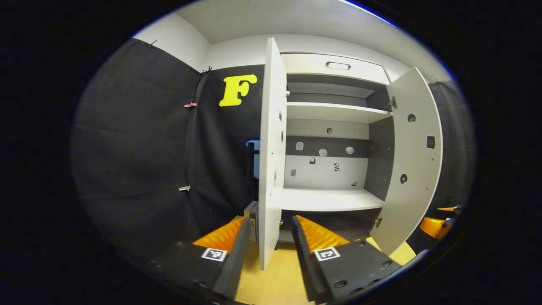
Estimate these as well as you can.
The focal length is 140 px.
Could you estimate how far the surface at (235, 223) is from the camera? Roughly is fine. 12 cm
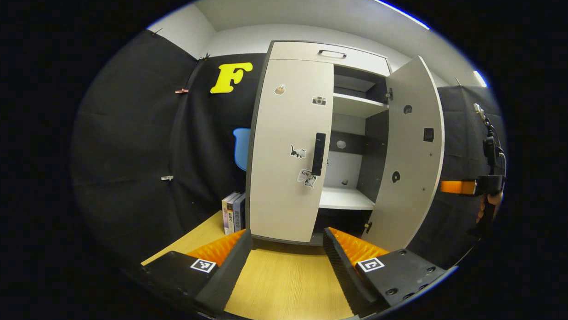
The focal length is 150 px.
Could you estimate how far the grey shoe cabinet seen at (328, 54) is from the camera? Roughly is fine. 42 cm
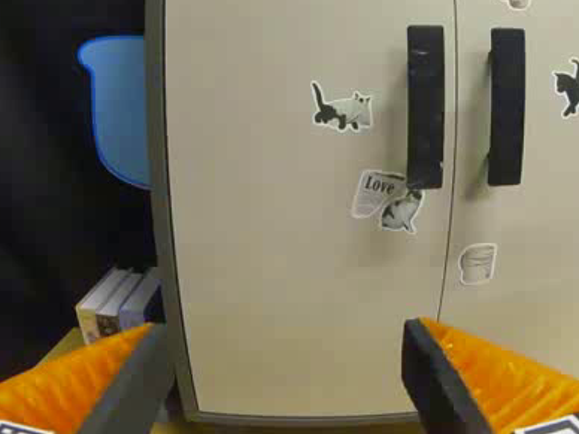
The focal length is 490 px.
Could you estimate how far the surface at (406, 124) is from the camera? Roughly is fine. 39 cm
